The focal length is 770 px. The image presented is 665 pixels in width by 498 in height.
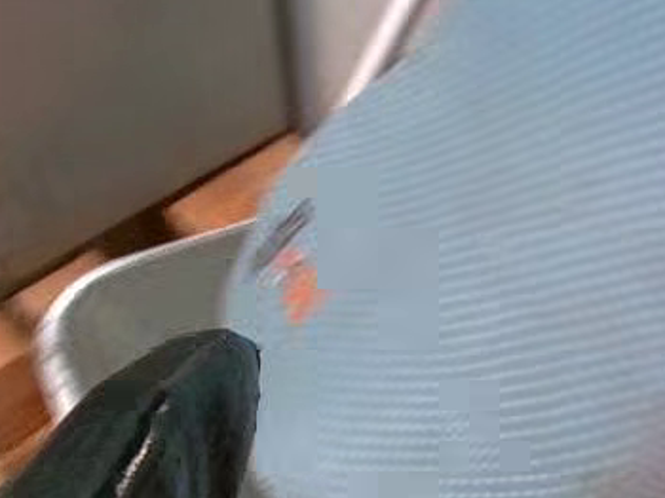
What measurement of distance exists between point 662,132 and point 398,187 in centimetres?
14.3

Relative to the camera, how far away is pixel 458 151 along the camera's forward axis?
365 millimetres

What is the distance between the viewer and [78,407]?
0.256 feet

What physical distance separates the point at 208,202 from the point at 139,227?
8.3 cm

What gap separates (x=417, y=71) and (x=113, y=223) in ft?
1.893

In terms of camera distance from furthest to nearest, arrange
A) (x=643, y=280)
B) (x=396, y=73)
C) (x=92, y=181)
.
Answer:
(x=92, y=181)
(x=396, y=73)
(x=643, y=280)

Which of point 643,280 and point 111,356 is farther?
point 111,356

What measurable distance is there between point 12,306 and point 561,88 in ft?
2.285

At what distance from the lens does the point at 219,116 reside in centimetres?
92.0

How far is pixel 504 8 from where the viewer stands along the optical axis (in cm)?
35.3

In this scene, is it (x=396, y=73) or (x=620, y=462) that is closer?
(x=620, y=462)

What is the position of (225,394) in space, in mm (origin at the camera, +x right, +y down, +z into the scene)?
(-12, 17, 90)

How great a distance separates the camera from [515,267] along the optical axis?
1.074ft

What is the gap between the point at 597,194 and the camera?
30.2 cm

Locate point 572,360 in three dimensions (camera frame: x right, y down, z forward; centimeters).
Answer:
(9.7, 4.5, 30.1)

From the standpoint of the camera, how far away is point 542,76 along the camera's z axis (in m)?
0.331

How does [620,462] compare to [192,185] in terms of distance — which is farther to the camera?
[192,185]

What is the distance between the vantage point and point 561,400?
0.302 metres

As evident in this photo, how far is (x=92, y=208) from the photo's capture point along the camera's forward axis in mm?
877

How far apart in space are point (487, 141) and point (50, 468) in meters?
0.305

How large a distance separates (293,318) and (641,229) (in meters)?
0.206

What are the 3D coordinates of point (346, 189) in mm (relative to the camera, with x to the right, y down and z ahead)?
(8, -32, 423)

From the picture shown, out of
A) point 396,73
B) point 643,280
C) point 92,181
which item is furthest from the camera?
point 92,181
